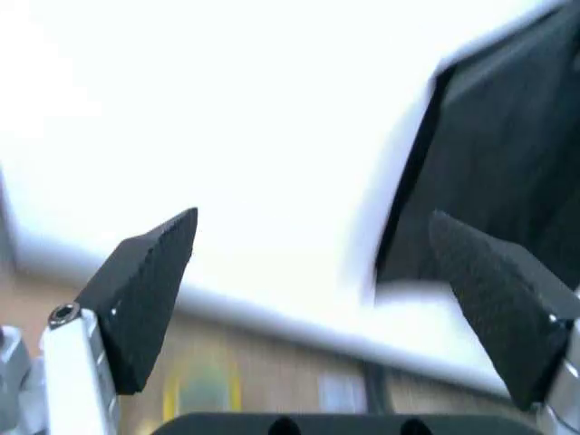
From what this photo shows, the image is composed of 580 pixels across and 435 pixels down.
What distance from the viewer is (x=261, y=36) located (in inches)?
14.49

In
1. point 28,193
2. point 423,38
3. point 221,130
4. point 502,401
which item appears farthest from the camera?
point 502,401

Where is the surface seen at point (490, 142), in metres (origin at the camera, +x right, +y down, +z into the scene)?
(0.261, -0.075, 0.370)

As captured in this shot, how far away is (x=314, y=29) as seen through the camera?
36.0 centimetres

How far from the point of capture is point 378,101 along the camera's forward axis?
0.394 m

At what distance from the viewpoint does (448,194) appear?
40.4 centimetres

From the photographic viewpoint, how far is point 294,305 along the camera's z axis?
58.3 cm

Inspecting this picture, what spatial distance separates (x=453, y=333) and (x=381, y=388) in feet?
0.553

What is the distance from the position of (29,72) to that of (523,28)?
24.82 inches

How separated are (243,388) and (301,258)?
200 mm

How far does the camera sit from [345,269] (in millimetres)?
532

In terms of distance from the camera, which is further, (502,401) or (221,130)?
(502,401)

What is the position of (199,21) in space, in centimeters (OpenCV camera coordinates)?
(-10.8, -18.8, 36.5)

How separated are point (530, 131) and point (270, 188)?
350mm

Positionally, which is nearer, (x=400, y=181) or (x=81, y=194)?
(x=400, y=181)

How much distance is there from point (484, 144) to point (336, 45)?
0.693ft

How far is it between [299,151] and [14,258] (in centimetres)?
49.8

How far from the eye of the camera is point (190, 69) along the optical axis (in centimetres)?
39.2

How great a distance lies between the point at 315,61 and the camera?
0.377m

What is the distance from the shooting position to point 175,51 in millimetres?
383

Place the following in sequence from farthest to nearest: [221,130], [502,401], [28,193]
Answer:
[502,401] → [28,193] → [221,130]

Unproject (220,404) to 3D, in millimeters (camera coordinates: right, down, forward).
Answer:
(-102, 213, 453)

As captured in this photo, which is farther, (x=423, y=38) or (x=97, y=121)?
(x=97, y=121)
